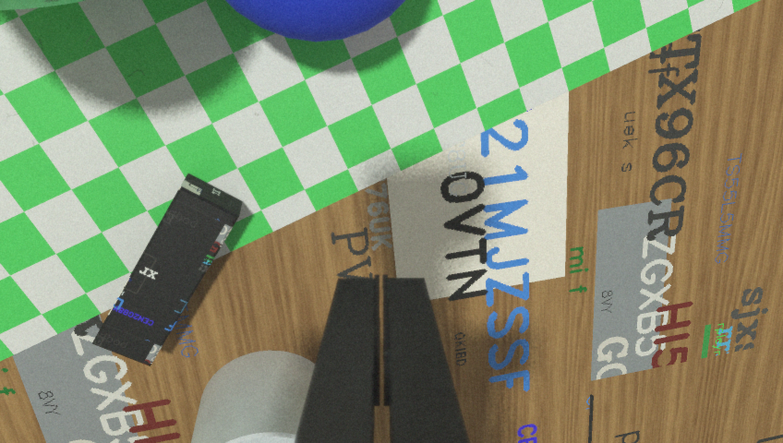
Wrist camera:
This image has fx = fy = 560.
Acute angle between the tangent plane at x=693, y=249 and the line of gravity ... 90 degrees
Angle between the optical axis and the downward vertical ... 22 degrees
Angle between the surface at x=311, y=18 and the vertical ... 35 degrees
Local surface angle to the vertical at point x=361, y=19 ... 27 degrees
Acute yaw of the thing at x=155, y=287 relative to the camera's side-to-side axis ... 57 degrees
